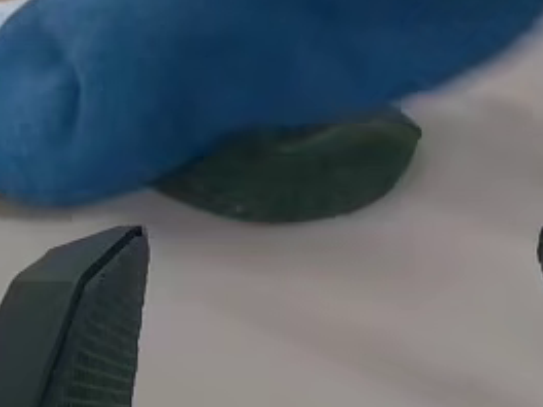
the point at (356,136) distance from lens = 9 inches
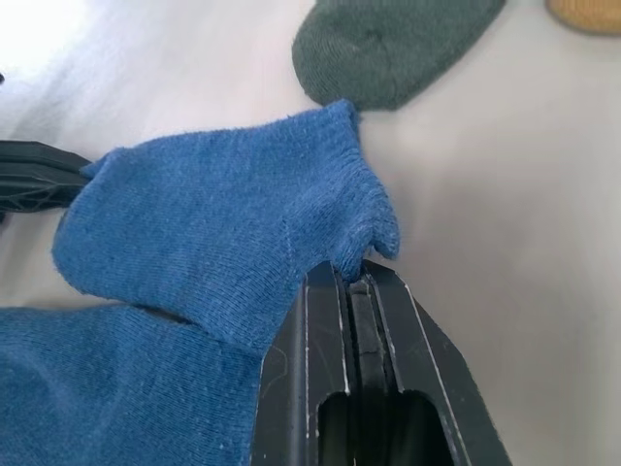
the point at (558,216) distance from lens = 4 inches
